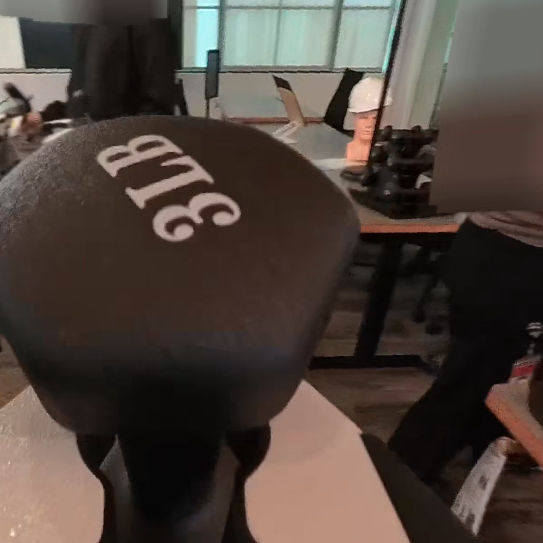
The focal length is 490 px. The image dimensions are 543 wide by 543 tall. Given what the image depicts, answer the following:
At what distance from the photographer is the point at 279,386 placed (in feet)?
0.233

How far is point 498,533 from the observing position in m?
1.579

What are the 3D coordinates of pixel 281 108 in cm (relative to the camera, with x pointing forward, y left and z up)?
(496.4, -1.4, 141.2)

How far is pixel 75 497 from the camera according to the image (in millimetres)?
68

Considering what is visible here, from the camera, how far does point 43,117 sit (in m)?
2.088

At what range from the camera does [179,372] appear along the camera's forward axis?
62 millimetres

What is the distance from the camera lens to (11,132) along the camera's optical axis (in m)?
2.137

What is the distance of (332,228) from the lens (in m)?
0.081

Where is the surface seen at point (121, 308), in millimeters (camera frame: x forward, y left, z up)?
(63, 20, -5)

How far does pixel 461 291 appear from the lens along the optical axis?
1251 millimetres

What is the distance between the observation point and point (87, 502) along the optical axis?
0.223 feet
